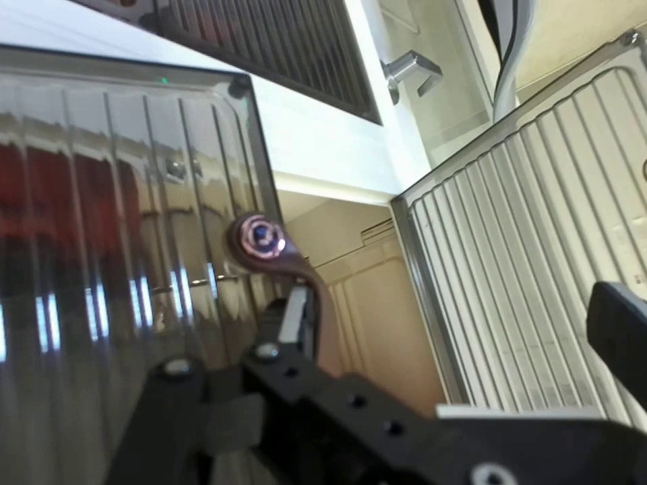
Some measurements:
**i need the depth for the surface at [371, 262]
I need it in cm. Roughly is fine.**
~44 cm

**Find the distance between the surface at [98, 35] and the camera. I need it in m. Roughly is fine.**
~0.23 m

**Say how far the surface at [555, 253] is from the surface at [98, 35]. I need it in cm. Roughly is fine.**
~25 cm

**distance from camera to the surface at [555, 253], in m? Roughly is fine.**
~0.27 m

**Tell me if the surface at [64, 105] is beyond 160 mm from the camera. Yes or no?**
Yes

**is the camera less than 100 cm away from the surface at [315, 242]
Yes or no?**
Yes

